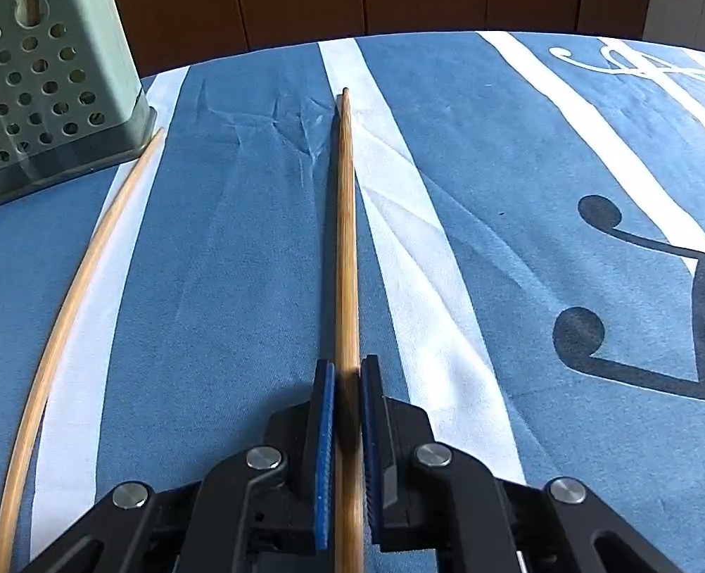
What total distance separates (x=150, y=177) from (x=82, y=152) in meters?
0.053

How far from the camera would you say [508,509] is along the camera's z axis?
0.071 meters

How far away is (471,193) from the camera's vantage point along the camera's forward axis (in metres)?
0.180

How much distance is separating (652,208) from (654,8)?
1.725m

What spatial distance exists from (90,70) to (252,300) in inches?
5.92

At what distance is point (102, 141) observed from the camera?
205mm

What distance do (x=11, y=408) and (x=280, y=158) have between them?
16.7 centimetres

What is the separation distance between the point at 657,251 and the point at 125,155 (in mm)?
273

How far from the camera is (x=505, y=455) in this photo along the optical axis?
11.3 centimetres

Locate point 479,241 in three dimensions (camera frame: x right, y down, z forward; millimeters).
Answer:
(49, -17, 162)

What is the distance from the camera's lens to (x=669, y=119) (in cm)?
22.0

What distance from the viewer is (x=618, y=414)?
0.376 feet

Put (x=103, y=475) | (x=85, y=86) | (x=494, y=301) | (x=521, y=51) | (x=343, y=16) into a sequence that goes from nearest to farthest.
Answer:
(x=103, y=475) < (x=494, y=301) < (x=85, y=86) < (x=521, y=51) < (x=343, y=16)

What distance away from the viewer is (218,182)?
195mm

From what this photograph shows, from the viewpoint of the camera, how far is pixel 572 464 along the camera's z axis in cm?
10.8

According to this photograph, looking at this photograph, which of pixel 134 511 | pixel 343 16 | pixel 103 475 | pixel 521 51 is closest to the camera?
pixel 134 511

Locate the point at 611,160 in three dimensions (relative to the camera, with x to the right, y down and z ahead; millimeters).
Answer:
(136, -64, 192)

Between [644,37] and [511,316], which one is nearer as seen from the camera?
[511,316]

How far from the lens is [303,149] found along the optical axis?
206mm

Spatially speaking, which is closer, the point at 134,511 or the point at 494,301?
the point at 134,511

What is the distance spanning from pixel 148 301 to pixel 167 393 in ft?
0.137

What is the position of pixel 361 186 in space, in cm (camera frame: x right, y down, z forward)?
(0.4, -4.4, 18.7)

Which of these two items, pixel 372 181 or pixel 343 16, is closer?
pixel 372 181
